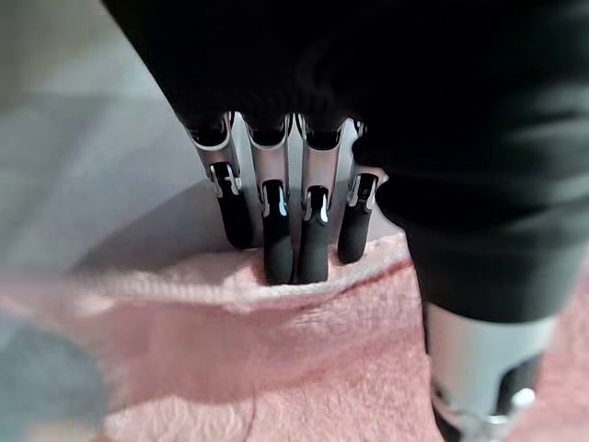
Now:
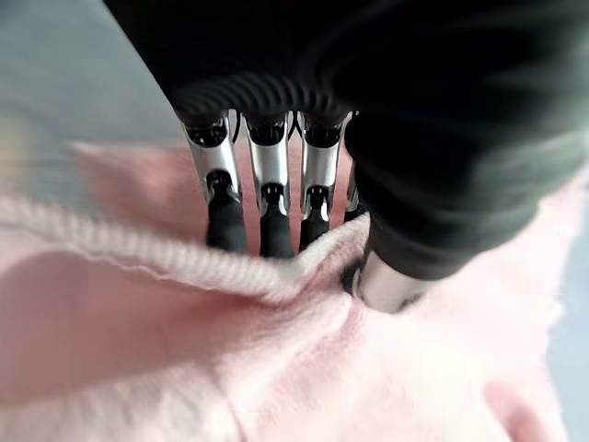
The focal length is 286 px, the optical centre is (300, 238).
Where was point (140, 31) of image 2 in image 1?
on the gripper
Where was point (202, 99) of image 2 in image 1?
on the gripper
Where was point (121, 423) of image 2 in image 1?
out of view
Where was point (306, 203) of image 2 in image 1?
on the gripper
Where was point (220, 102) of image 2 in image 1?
on the gripper
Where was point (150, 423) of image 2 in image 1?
out of view
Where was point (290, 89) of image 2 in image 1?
on the gripper
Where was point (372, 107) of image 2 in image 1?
on the gripper
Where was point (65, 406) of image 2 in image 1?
out of view
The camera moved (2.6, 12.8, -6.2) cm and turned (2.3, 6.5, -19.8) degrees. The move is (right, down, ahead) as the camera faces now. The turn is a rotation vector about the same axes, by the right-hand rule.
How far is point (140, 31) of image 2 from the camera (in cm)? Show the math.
Match in image 1: it moves with the camera, so can't triangulate
Estimated depth ≈ 6.4 cm
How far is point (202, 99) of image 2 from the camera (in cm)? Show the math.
Match in image 1: it moves with the camera, so can't triangulate
Estimated depth ≈ 8.5 cm
